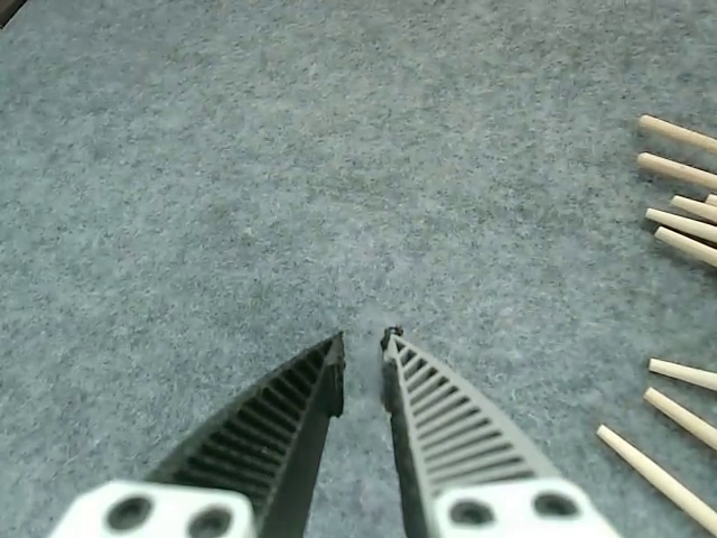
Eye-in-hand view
How far away does the point at [633, 71] sit from the point where this was shot (millimeters)? Use a full sentence.

Along the camera's viewing axis, the point at [633, 71] is 237 millimetres out.

From the camera's viewpoint, is the point at [170, 214] closer in than the point at [180, 410]? (yes/no)

no

Could you estimate how far the point at [323, 178] is from the camera (millimeters)? Use a full sentence.

Measured from the camera, the point at [323, 178] is 252 millimetres away.

